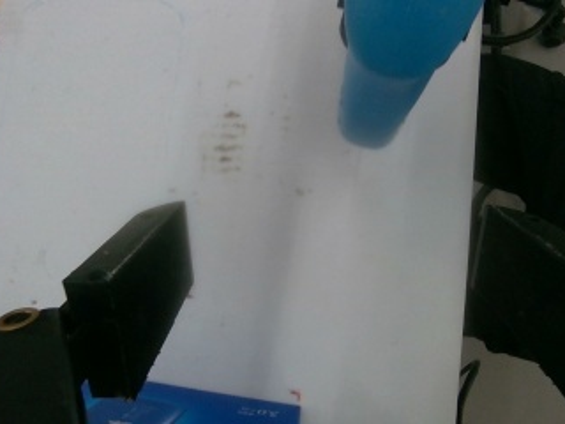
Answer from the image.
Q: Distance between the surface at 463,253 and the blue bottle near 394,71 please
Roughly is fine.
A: Looks like 256 mm.
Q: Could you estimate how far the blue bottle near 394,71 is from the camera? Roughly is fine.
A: Around 145 mm.
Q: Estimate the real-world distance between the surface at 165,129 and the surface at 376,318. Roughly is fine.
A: Roughly 275 mm in a straight line.
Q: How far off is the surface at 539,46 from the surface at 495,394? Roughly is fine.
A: The distance is about 902 mm.
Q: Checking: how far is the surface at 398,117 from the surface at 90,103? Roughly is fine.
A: Around 335 mm.
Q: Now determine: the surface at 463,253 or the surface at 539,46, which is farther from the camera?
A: I'd go with the surface at 539,46.
